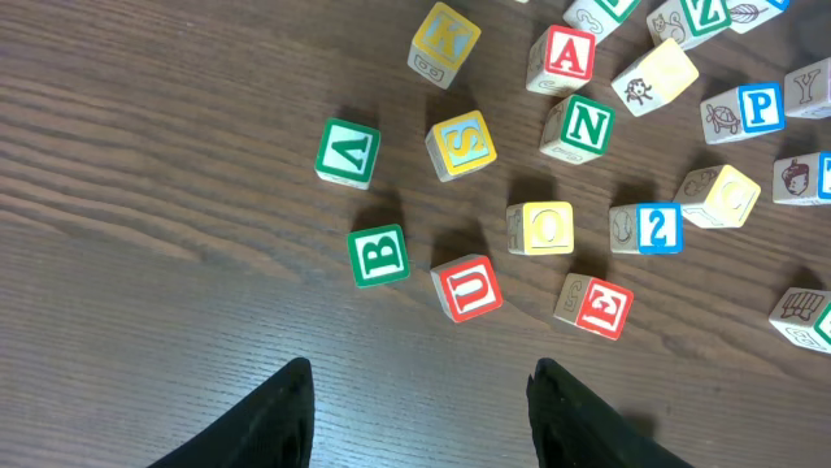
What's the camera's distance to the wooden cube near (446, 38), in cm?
23
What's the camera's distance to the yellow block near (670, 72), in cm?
25
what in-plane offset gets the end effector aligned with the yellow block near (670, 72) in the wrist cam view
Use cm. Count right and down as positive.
(+15, -5)
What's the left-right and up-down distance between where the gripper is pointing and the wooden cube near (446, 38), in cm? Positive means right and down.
(+2, -7)
